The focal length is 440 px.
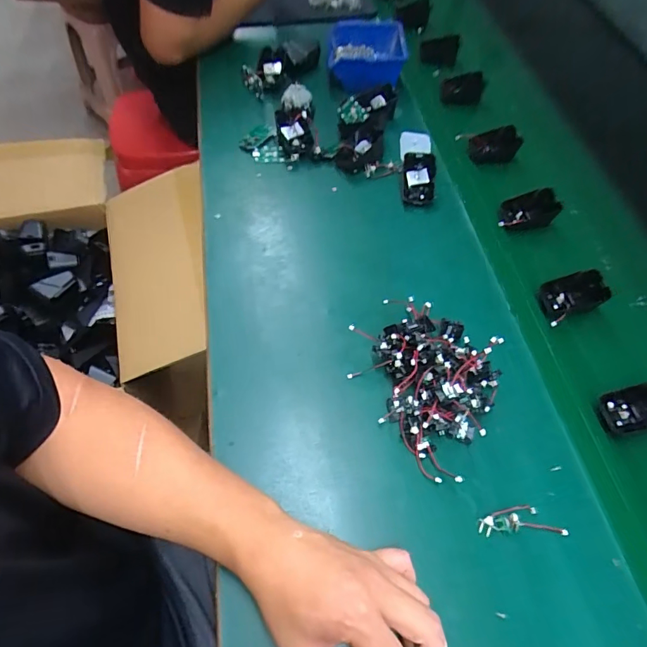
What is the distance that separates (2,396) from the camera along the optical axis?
0.980 ft

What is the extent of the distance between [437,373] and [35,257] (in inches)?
24.60

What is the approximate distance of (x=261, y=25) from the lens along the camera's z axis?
79.4 centimetres

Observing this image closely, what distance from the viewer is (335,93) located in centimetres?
68.8

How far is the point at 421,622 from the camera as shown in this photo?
30.8cm

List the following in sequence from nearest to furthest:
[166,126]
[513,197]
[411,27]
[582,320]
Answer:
[582,320]
[513,197]
[411,27]
[166,126]

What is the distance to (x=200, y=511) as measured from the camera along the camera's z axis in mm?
333

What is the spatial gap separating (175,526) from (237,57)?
26.34 inches

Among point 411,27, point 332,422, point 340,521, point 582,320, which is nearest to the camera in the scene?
point 340,521

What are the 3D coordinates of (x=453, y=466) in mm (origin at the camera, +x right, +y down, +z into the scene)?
(123, 135, 414)

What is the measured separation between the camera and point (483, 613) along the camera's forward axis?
360mm

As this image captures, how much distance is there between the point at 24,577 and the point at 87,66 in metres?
1.408

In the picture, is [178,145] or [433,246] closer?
[433,246]

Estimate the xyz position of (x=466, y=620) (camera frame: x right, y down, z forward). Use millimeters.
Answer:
(117, 243, 359)

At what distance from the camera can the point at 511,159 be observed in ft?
2.051

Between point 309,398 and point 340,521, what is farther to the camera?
point 309,398

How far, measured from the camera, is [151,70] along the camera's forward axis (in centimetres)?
79.6

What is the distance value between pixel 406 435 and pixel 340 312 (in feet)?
0.508

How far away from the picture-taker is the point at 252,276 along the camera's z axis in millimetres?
516

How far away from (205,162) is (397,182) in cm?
27.0

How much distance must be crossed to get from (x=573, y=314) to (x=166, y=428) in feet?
1.506

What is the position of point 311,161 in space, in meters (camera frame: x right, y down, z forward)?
(-0.017, -0.229, 0.620)

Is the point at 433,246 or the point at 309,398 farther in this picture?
the point at 433,246
